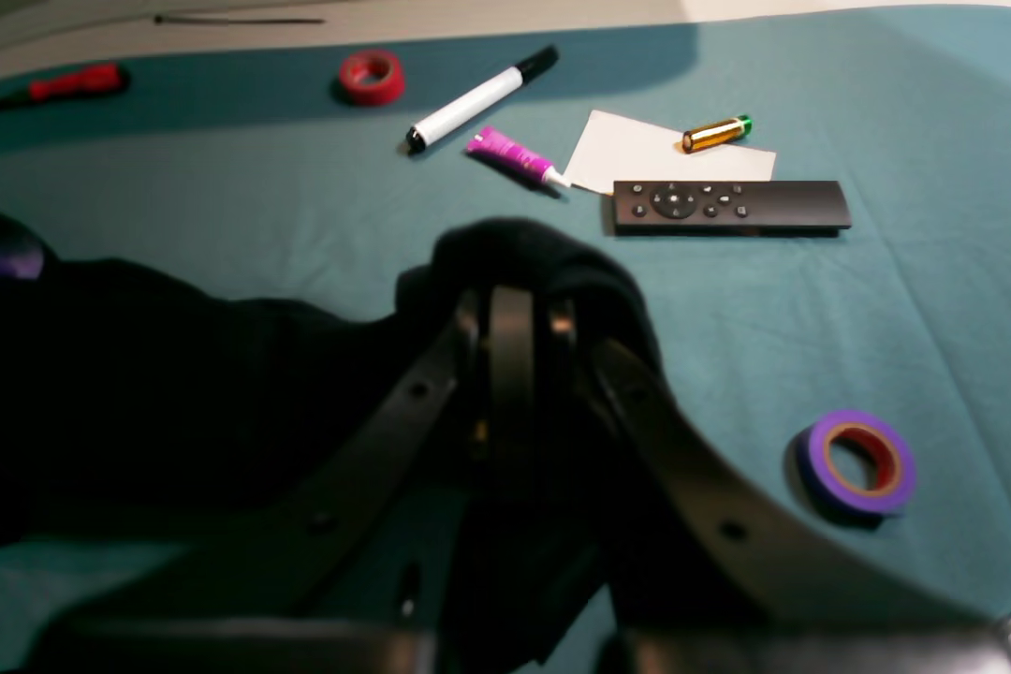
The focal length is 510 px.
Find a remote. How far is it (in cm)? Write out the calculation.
Pixel: (683, 207)
Edge pixels: (614, 208), (847, 208)
Span in the image = 847 - 614 = 233 px
Real span ≈ 15.0 cm
Depth = focal length * real span / span in the image = 510 * 15.0 / 233 = 32.8 cm
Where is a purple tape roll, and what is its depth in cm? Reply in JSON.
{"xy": [854, 427], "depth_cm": 26.1}
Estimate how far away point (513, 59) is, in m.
0.404
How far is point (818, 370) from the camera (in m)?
0.291
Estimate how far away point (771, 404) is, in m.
0.283
